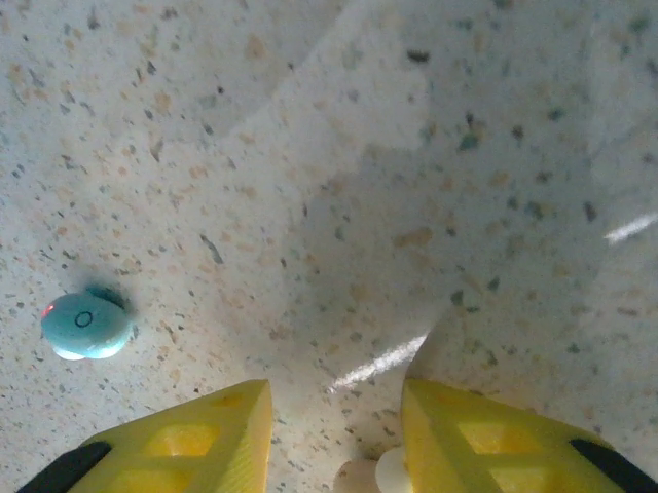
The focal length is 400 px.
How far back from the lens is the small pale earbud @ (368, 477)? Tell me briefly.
The camera is 0.10 metres from the small pale earbud @ (368, 477).

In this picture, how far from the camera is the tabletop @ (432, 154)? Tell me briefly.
Maybe 0.07 metres.

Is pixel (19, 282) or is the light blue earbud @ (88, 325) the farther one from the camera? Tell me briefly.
My answer is pixel (19, 282).

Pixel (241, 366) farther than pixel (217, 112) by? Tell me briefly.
Pixel (241, 366) sits 0.03 metres further back.

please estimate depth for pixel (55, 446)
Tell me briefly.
That's 0.16 metres.

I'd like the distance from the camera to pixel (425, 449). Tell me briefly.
0.07 metres, roughly.

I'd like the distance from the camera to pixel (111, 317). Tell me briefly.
0.10 metres from the camera.

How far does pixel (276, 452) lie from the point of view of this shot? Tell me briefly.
About 0.12 metres from the camera.

